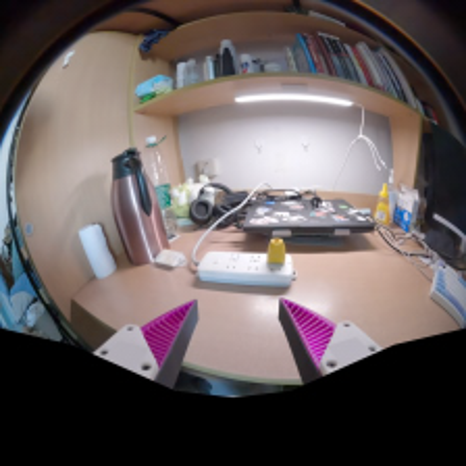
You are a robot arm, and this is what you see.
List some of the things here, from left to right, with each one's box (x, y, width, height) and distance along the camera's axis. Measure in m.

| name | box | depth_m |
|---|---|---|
| white cylinder | [79, 225, 37, 54] | 0.340 |
| rose gold thermos | [110, 148, 59, 116] | 0.372 |
| clear plastic bottle | [144, 135, 33, 104] | 0.492 |
| black headphones | [189, 183, 59, 46] | 0.603 |
| white power strip | [198, 252, 97, 35] | 0.339 |
| black laptop with stickers | [243, 200, 131, 37] | 0.464 |
| yellow plug adapter | [268, 237, 17, 27] | 0.314 |
| yellow bottle | [374, 183, 15, 42] | 0.458 |

